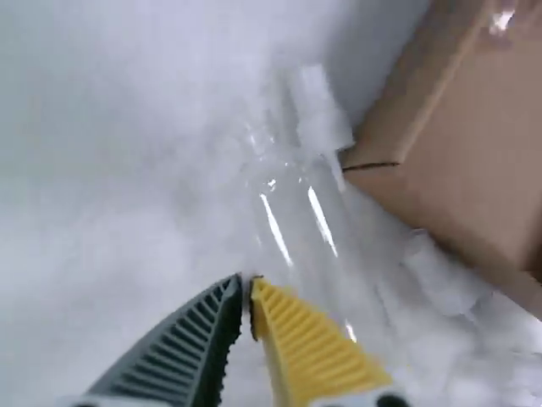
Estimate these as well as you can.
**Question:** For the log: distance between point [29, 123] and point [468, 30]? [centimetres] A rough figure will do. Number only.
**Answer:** 17

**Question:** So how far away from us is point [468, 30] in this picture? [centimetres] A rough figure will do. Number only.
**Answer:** 14

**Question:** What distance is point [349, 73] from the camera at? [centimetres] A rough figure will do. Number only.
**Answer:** 18

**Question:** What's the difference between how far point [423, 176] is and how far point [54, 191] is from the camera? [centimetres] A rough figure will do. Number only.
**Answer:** 4

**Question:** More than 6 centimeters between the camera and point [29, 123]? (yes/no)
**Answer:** yes

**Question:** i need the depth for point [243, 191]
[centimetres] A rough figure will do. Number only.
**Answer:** 17

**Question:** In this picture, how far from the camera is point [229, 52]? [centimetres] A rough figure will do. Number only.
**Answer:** 16

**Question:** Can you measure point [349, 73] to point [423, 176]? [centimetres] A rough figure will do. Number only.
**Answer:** 6

